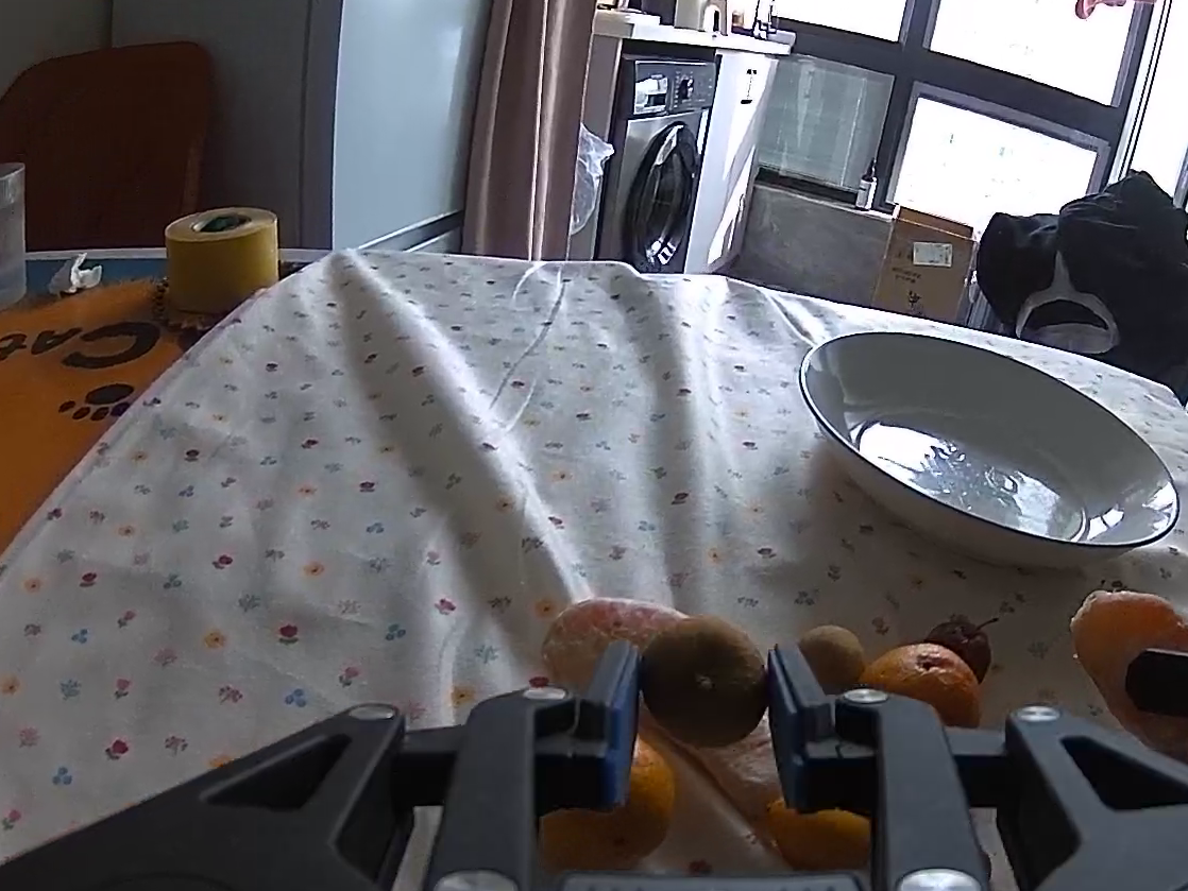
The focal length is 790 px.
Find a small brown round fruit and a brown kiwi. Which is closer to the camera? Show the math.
Small brown round fruit: at (836, 657), depth ≈ 24.8 cm
Brown kiwi: at (701, 667), depth ≈ 13.5 cm
Comparison: 13.5 < 24.8
Closer to the camera: brown kiwi
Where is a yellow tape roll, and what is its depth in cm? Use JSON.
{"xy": [223, 255], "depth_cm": 41.3}
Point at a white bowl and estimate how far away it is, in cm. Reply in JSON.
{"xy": [967, 442], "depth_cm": 42.6}
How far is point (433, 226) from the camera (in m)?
1.134
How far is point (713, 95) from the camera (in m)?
2.058
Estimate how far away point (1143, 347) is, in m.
1.166
